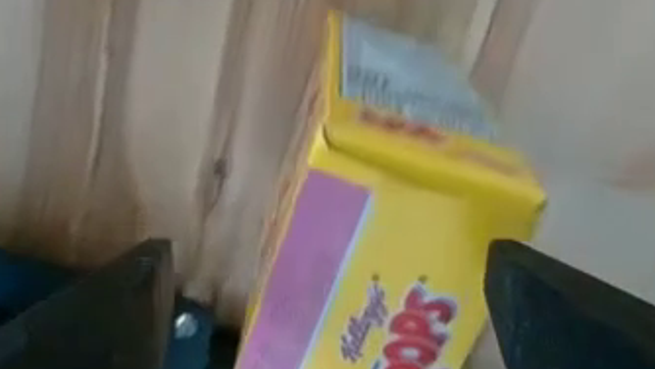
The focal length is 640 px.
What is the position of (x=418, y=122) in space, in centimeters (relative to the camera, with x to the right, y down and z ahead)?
(1.8, -1.3, 13.0)

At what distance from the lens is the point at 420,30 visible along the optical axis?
0.224 m

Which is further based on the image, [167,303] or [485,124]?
[485,124]

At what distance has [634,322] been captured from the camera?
0.258ft

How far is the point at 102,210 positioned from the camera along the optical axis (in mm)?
257

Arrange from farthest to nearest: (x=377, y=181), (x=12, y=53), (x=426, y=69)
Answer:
(x=12, y=53) → (x=426, y=69) → (x=377, y=181)

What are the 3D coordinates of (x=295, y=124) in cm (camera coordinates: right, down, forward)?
(-1.3, -2.3, 23.9)

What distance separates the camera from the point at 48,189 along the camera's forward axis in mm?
254

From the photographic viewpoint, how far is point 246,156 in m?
0.245

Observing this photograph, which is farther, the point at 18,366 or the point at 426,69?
the point at 426,69

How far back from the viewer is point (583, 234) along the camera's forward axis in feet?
0.838

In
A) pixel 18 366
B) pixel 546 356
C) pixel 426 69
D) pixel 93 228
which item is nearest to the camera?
pixel 18 366

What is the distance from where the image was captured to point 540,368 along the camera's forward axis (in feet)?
0.305

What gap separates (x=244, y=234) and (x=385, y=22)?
0.332ft

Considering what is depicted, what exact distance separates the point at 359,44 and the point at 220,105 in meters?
0.074

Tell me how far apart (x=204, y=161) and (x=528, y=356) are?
17.3cm

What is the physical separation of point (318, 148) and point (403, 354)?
4.7 cm

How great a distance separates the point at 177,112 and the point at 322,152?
13.9cm

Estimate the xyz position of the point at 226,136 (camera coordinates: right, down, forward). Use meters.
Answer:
(-0.039, -0.019, 0.242)

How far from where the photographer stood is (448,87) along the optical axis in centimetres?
16.6

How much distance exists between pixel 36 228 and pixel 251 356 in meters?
0.168

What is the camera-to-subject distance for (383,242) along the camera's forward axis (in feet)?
0.394

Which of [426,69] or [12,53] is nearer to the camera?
[426,69]
